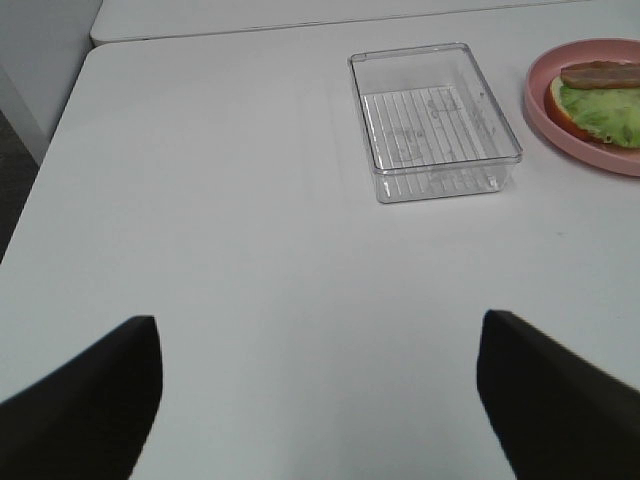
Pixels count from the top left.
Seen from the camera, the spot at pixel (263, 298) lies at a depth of 41.2 cm.
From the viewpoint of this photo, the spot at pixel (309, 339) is 38.6 cm away.
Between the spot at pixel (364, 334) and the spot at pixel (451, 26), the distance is 47.7 cm.
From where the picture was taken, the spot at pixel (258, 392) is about 36.1 cm away.
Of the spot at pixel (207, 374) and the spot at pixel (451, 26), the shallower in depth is the spot at pixel (207, 374).
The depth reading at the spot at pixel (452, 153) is 51.6 cm.
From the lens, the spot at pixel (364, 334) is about 38.6 cm away.
